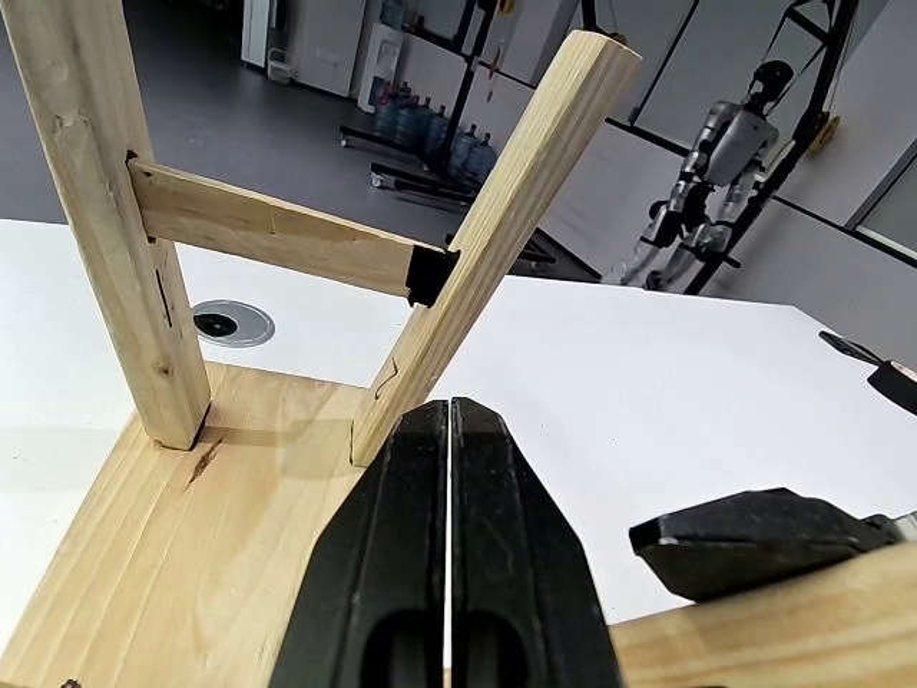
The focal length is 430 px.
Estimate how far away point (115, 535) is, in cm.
17.6
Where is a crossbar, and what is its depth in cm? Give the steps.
Pixel: (274, 227)
Edges: (270, 264), (287, 202)
Apparent span = √((287 - 270)² + (264 - 202)²) = 64 px
True span ≈ 2.5 cm
Distance from the camera = focal length · true span / apparent span = 430 · 2.5 / 64 = 16.8 cm
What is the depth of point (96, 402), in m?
0.237
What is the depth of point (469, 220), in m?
0.187
